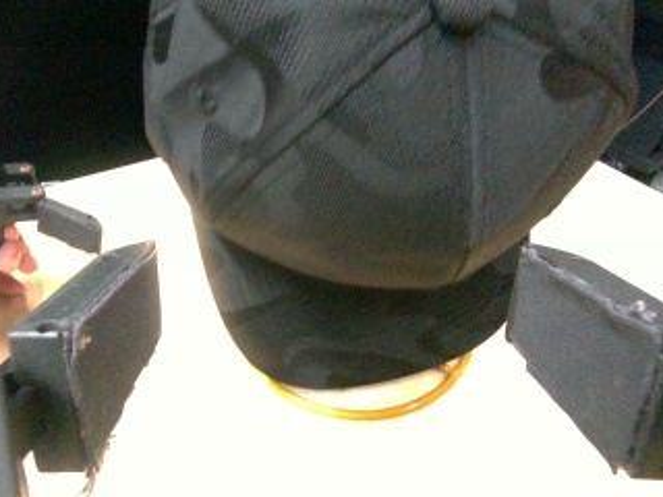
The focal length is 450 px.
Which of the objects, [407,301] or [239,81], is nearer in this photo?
[239,81]

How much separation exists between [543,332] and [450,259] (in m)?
0.063

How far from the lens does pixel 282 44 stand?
0.122 meters

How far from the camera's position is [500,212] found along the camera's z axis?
0.465 ft

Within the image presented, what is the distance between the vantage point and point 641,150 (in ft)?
4.690

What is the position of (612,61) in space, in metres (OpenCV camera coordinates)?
(0.080, -0.054, 0.136)

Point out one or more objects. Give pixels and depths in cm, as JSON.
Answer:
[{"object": "stiffer brim", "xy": [349, 336], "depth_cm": 24.6}]

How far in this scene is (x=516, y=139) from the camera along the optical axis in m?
0.134

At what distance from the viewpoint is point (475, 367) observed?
28.5 cm

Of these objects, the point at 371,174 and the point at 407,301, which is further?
the point at 407,301

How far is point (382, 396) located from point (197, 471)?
4.32 inches

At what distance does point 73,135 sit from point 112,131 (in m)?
0.093

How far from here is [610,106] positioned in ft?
0.465

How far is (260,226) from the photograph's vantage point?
14.8 centimetres

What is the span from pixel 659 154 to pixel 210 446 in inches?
65.99

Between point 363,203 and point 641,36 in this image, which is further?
point 641,36

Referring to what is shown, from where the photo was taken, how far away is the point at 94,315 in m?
0.067

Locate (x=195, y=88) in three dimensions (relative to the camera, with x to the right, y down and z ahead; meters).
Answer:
(-0.043, -0.051, 0.139)
